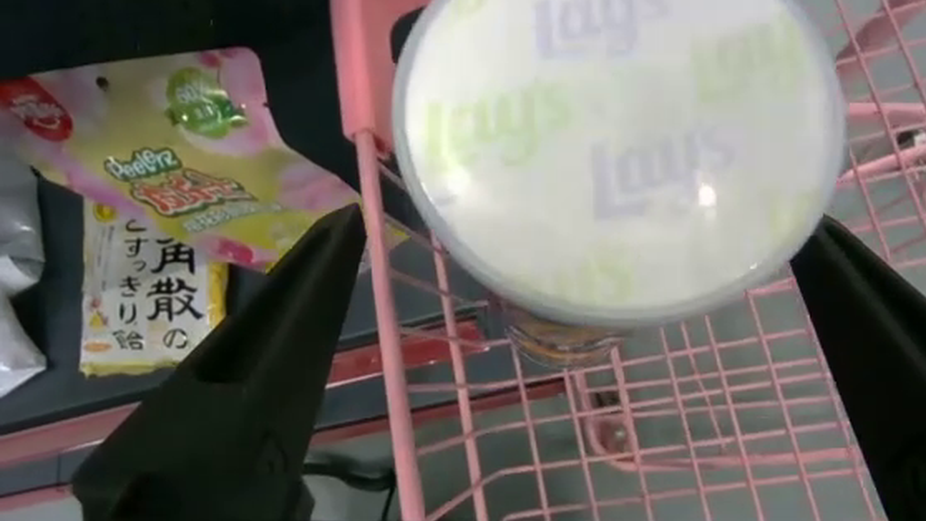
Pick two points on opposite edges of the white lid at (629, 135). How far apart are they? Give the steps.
Actual span ≈ 6.7 cm
Opposite edges: (395, 135), (843, 135)
Span in the image = 843 − 395 = 448 px
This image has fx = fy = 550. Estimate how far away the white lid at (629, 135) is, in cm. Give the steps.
Depth = focal length × actual span ÷ span in the image = 550 × 6.7 ÷ 448 = 8.2 cm
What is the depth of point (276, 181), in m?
0.295
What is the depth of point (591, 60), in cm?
8.3
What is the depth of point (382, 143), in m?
0.210
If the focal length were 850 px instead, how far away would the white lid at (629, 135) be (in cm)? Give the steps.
Depth = focal length × actual span ÷ span in the image = 850 × 6.7 ÷ 448 = 12.7 cm
